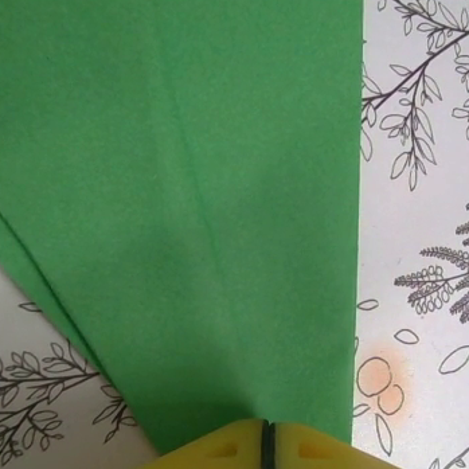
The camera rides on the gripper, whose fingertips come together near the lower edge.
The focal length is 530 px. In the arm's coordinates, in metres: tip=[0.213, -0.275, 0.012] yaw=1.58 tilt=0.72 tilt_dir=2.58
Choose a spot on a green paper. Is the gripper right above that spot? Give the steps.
Green paper: pixel (171, 179)
Spot straight below the gripper: (258, 448)
Offset right in the picture ≈ -0.018 m
Offset up in the picture ≈ 0.048 m
Picture right, in the arm's axes = (cos(yaw), sin(yaw)) = (cos(1.58), sin(1.58)) = (-0.009, 1.000)
Picture up, in the arm's axes = (-sin(yaw), cos(yaw)) = (-1.000, -0.009)
Move = offset right × picture right + offset up × picture up = -0.018 × (-0.009, 1.000) + 0.048 × (-1.000, -0.009) = (-0.048, -0.018) m
Goal = tip + move = (0.213, -0.275) + (-0.048, -0.018) = (0.165, -0.293) m
Distance to move = √((-0.048)² + (-0.018)²) = 0.051 m
Lined up (within 0.02 m)? 0.051 ≥ 0.02, so no
